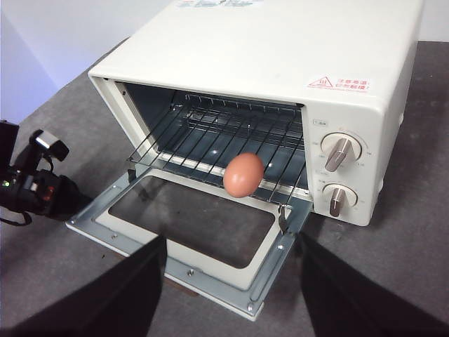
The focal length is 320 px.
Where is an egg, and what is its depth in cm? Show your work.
Pixel: (243, 173)
Edge pixels: (232, 196), (253, 154)
Span in the image = sqrt((253 - 232)^2 + (196 - 154)^2) = 47 px
Actual span ≈ 5.6 cm
Depth = focal length * actual span / span in the image = 320 * 5.6 / 47 = 38.1 cm
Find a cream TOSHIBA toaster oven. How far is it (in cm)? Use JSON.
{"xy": [297, 83], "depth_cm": 29.1}
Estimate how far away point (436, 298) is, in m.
0.33
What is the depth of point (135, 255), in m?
0.10
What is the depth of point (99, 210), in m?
0.43
